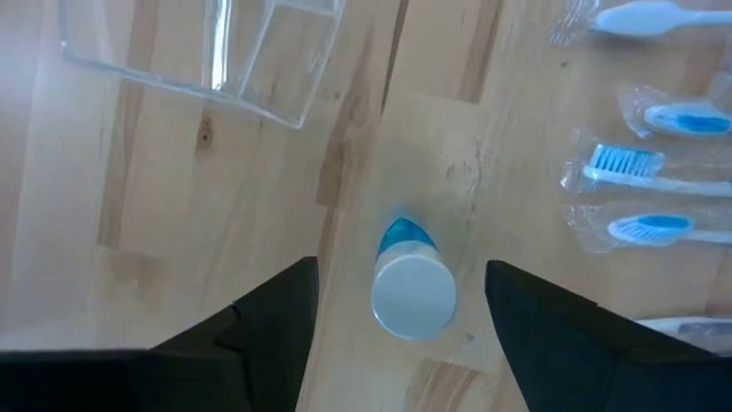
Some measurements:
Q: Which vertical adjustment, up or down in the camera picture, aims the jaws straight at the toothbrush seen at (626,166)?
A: Up.
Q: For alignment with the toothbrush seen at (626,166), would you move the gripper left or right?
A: Right.
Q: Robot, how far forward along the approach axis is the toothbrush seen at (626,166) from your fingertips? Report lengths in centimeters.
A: 9.4 centimeters.
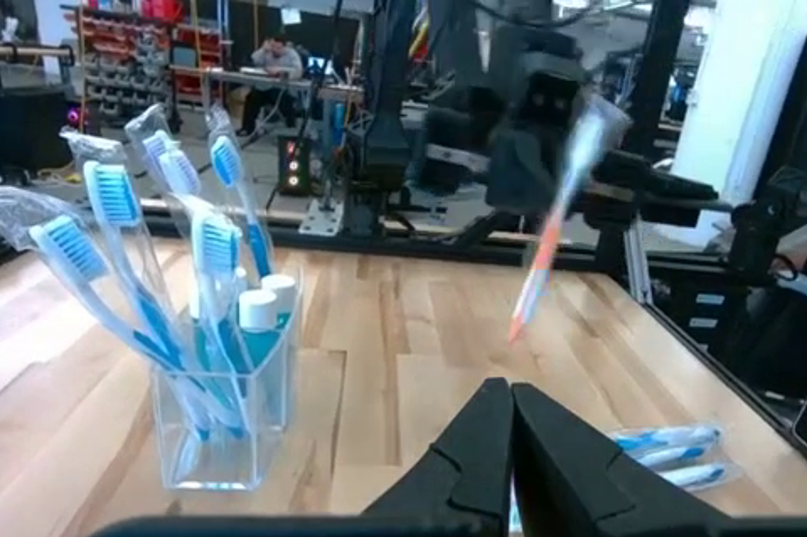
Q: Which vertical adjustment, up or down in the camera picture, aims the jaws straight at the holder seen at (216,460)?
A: Down.
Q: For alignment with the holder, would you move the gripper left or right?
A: Left.
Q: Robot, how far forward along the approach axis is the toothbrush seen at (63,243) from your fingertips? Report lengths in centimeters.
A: 13.2 centimeters.
